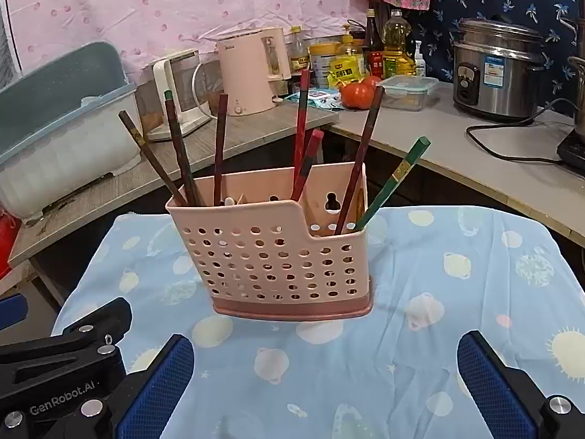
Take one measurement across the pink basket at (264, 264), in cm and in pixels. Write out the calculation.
True size ≈ 15.9 cm
Edges: (260, 170), (277, 319)
Size in the image = √((277 − 260)² + (319 − 170)²) = 150 px
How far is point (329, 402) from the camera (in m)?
0.267
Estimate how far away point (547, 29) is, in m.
0.629
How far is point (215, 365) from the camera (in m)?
0.308
